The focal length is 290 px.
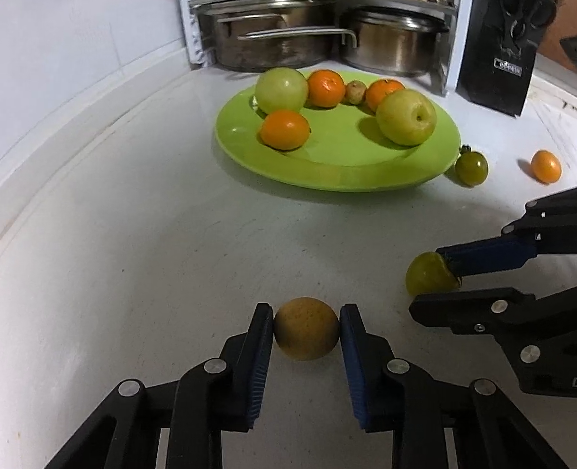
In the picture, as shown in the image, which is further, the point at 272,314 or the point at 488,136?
the point at 488,136

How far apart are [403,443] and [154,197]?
8.85 inches

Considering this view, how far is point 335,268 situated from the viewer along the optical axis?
0.16 m

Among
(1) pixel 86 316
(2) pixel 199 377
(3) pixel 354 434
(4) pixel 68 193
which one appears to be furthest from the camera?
(4) pixel 68 193

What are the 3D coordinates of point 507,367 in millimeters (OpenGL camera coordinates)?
(117, -72, -113)

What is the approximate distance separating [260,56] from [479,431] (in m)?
0.44

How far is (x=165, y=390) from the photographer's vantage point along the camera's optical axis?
0.233ft

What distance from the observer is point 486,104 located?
0.993ft

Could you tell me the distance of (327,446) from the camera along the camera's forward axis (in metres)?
0.10

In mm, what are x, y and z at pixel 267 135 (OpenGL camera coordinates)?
(-16, 75, -213)

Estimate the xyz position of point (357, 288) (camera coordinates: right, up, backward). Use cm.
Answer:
(3.7, -3.0, -15.4)

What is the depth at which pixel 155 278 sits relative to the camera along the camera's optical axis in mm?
166

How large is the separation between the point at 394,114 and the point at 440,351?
171 mm

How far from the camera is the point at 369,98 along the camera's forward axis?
25.3 centimetres

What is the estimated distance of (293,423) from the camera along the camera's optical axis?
112mm

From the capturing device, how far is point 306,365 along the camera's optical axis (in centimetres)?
12.9

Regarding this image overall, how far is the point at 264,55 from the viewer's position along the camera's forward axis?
0.35 m

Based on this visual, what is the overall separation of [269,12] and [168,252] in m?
0.33

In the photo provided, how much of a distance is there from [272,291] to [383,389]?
94 millimetres

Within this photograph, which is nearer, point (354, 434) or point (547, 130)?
point (354, 434)

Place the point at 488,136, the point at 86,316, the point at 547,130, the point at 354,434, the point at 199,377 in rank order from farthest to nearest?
the point at 547,130
the point at 488,136
the point at 86,316
the point at 354,434
the point at 199,377
